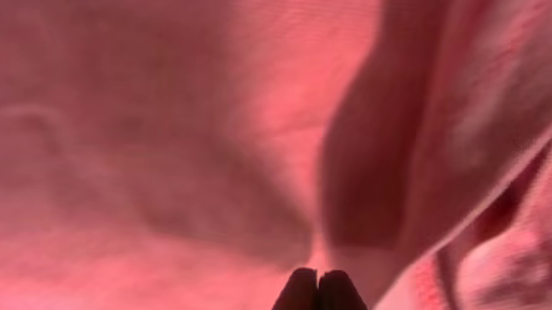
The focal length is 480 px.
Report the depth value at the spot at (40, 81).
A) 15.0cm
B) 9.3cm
B)
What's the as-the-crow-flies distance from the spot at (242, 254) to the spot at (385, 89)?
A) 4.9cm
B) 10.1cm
A)
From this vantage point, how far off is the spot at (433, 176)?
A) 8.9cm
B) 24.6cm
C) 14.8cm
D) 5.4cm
A)
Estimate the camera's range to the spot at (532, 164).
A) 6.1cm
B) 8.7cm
B)
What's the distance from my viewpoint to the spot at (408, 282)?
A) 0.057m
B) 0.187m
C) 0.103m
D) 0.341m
C)
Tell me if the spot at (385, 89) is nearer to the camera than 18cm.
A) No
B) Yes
B)
